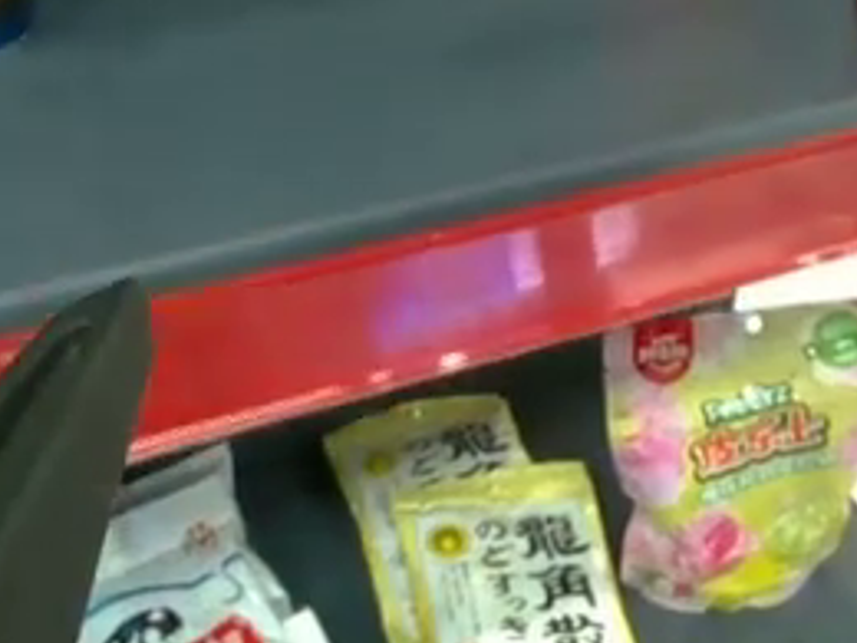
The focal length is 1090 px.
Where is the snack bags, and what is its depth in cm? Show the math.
Location: (512, 568)
Edge pixels: (429, 628), (614, 593)
Apparent span = √((614 − 429)² + (628 − 593)²) = 188 px
Real span ≈ 11.6 cm
Depth = focal length × real span / apparent span = 1090 × 11.6 / 188 = 67.3 cm
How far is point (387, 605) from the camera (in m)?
0.677
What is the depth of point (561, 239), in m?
0.311
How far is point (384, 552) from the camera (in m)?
0.698
